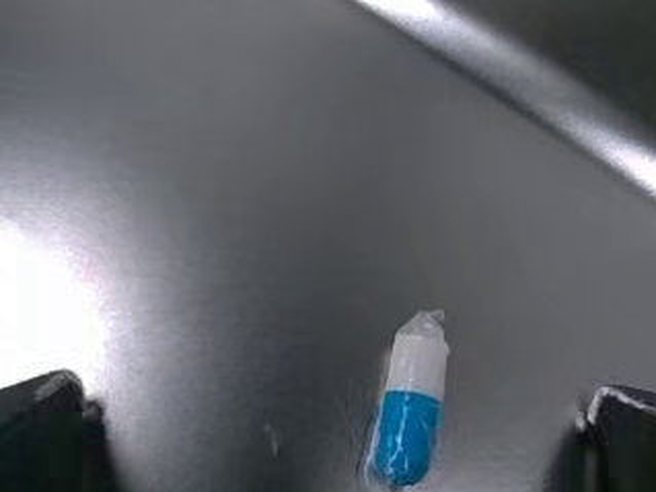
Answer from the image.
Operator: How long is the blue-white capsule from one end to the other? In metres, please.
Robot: around 0.025 meters
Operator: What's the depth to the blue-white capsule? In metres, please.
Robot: around 0.107 meters
